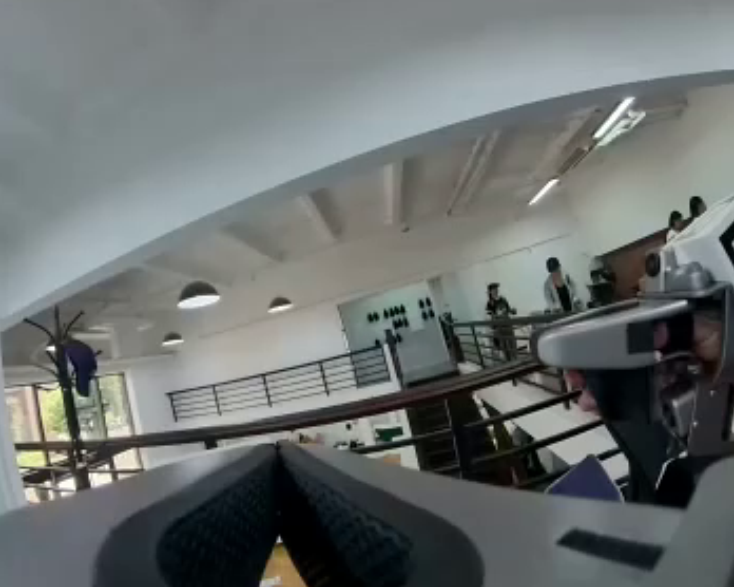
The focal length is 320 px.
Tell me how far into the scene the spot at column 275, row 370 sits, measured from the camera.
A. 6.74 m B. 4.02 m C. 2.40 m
A. 6.74 m
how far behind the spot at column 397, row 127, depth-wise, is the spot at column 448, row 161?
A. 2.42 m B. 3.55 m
B. 3.55 m
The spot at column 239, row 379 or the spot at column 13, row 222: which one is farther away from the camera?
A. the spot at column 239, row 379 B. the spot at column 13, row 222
A. the spot at column 239, row 379
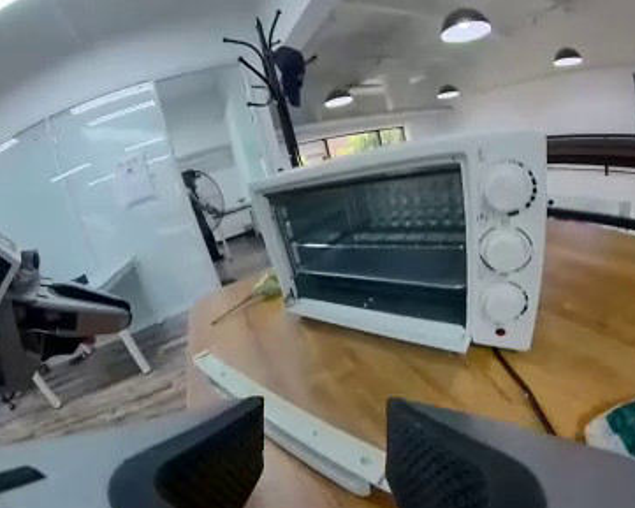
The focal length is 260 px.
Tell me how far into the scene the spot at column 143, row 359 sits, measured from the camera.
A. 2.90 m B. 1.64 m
B. 1.64 m
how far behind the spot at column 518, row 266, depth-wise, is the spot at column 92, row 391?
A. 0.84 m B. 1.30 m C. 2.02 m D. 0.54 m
B. 1.30 m
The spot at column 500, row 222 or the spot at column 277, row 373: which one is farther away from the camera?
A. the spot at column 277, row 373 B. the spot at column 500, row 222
A. the spot at column 277, row 373
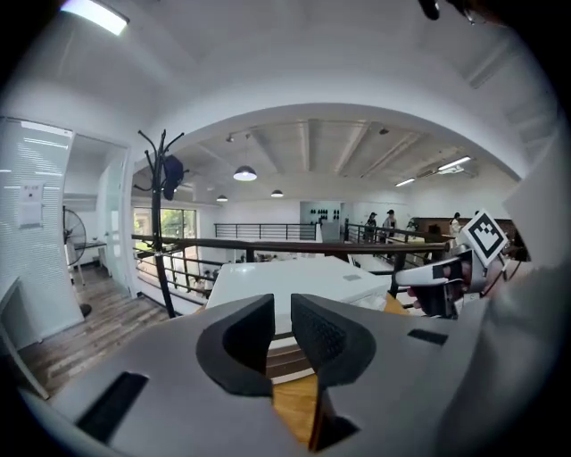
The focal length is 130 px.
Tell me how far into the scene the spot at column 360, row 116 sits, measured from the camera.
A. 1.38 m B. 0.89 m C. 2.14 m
B. 0.89 m
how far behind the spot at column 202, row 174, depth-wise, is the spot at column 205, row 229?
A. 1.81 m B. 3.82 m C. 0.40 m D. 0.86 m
A. 1.81 m
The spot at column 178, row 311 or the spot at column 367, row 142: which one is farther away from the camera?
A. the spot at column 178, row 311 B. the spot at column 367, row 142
B. the spot at column 367, row 142
